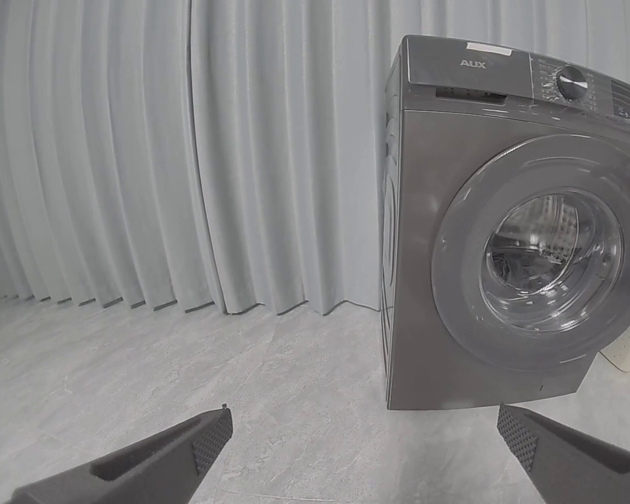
(1) Guess how far the machine located at <424, 212> is from the lens.
Solution: 47 cm.
(2) Estimate the true distance between the spot at pixel <468, 29> and the machine located at <424, 212>.
Solution: 80 cm.
(3) Give me the depth of the spot at pixel <606, 281>.
Solution: 44 cm.
(4) Depth of the spot at pixel <468, 29> from the viewer?
Solution: 73 cm.
(5) Is it the spot at pixel <177, 222> or the spot at pixel <507, 370> that's closer to the camera?
Solution: The spot at pixel <507, 370>.
(6) What's the depth to the spot at pixel <341, 337>?
Solution: 102 cm.
(7) How far off is the spot at pixel <335, 342> from whoever took this picture?
Solution: 100 cm.
